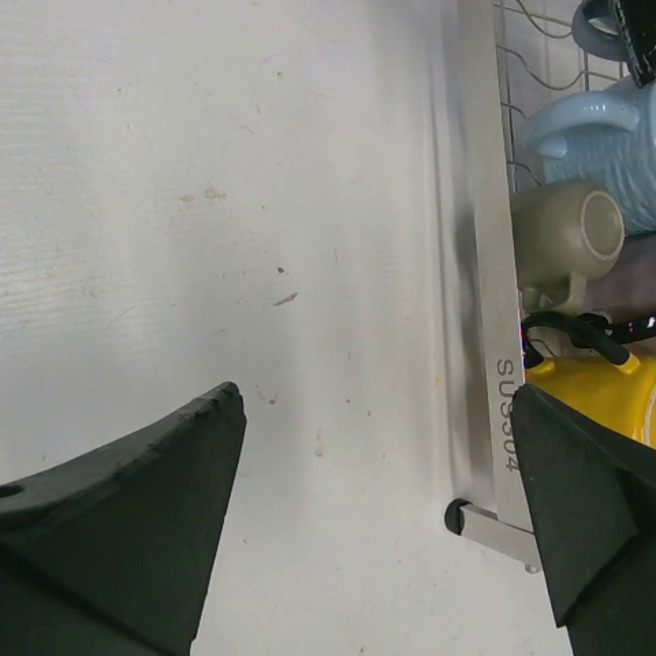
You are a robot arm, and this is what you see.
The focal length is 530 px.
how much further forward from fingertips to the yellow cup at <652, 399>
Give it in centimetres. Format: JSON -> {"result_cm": 5.7}
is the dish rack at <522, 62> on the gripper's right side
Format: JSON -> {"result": true}
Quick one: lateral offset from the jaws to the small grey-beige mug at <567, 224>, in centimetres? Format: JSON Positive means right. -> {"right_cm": 10.1}
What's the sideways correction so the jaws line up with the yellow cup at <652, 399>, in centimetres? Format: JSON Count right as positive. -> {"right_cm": 13.3}
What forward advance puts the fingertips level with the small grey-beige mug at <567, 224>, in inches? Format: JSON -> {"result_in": 5.7}
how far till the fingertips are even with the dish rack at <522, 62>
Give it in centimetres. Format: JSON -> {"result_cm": 33.0}
